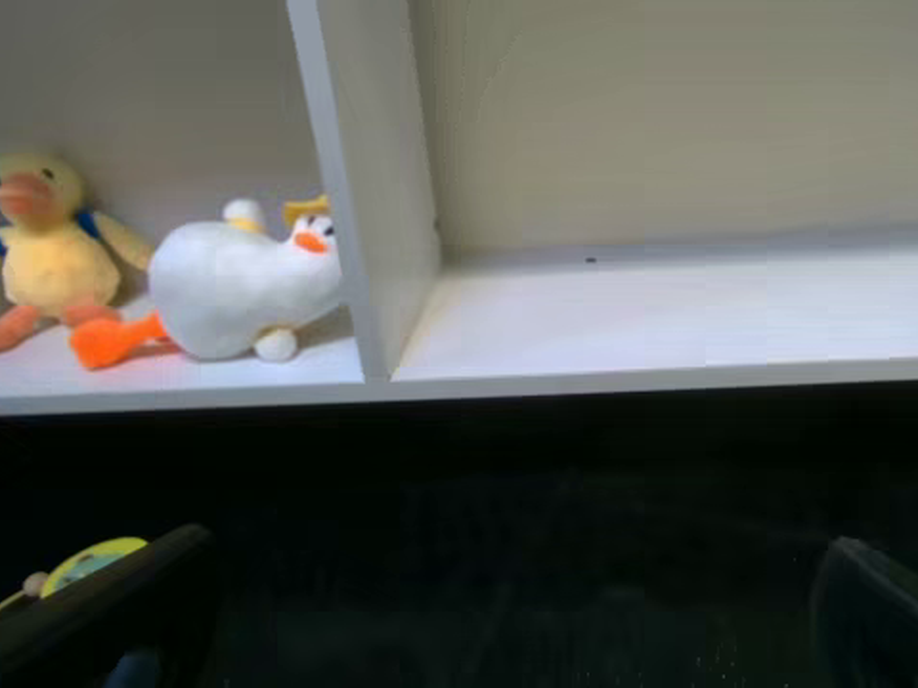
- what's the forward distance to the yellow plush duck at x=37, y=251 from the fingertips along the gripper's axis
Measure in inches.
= 12.1
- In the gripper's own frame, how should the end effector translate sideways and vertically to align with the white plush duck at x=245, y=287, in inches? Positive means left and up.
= (5.8, -2.1)
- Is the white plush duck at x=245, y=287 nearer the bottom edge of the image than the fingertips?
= no
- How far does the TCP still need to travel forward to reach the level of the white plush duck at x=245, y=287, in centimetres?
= 22.7
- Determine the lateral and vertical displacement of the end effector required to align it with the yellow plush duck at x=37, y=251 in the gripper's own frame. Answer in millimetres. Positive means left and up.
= (319, -61)
